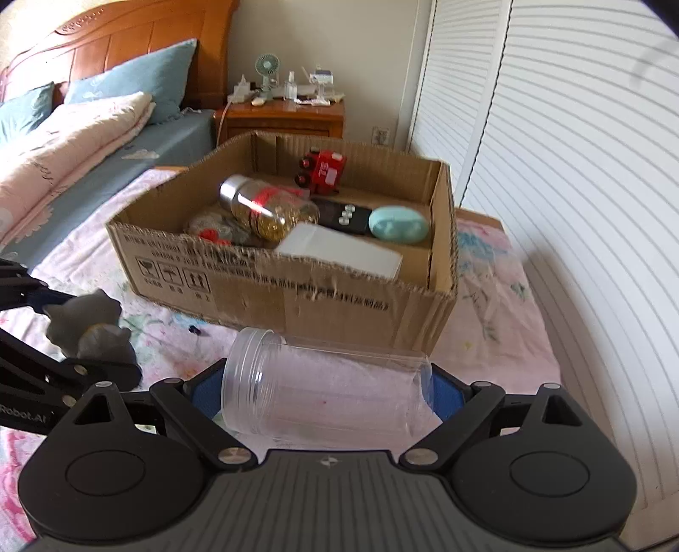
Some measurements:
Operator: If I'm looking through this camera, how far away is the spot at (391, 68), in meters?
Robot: About 1.162 meters from the camera.
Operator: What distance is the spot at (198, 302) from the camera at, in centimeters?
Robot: Roughly 22.0 centimeters.
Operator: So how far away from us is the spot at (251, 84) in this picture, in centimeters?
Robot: It's roughly 112.2 centimeters from the lens.
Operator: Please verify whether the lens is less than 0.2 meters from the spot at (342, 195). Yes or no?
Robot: No
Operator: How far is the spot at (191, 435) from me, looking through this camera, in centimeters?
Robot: About 6.1 centimeters.
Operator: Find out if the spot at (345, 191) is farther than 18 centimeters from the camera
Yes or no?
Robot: Yes
